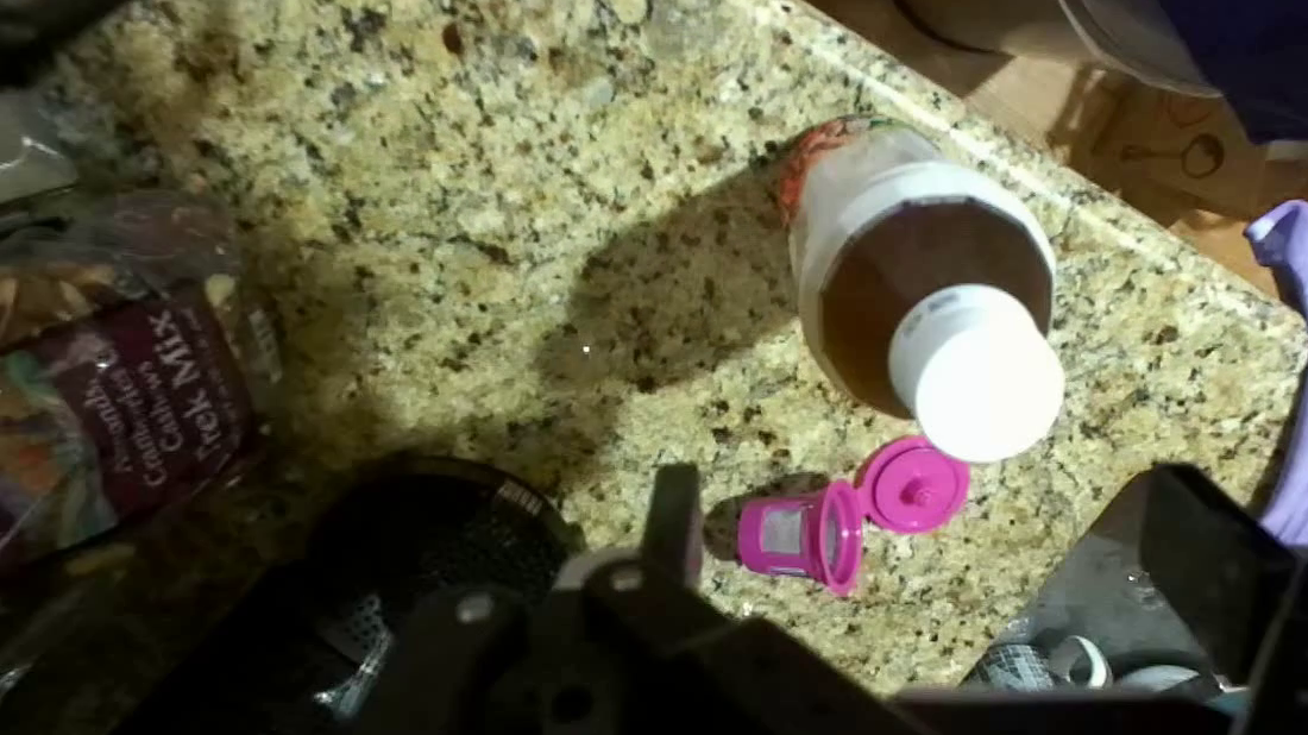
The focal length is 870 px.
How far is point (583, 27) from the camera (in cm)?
32.8
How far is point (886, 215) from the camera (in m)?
0.206
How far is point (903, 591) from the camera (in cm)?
44.7
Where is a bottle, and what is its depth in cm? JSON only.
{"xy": [917, 242], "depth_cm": 20.0}
